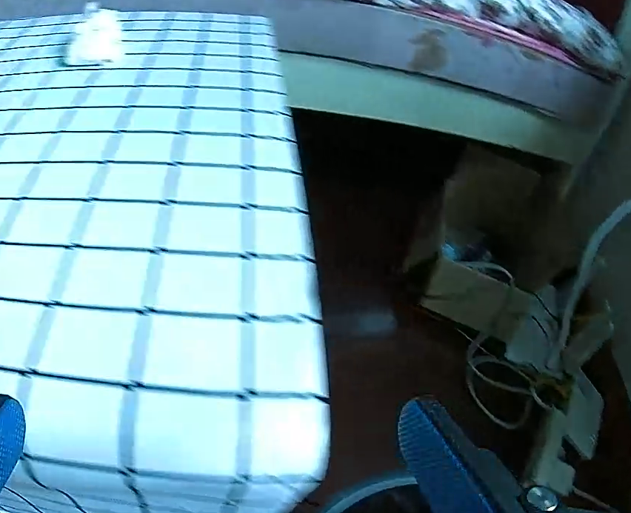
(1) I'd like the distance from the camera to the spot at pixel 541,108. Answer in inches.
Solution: 29.2 inches
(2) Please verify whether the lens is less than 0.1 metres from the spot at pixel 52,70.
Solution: no
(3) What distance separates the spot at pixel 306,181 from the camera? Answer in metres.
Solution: 1.023 metres
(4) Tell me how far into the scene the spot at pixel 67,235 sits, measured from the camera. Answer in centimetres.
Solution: 21.3 centimetres
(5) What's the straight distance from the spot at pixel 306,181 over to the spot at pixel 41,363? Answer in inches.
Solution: 35.2 inches
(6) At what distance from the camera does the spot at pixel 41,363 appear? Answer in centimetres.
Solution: 16.0 centimetres
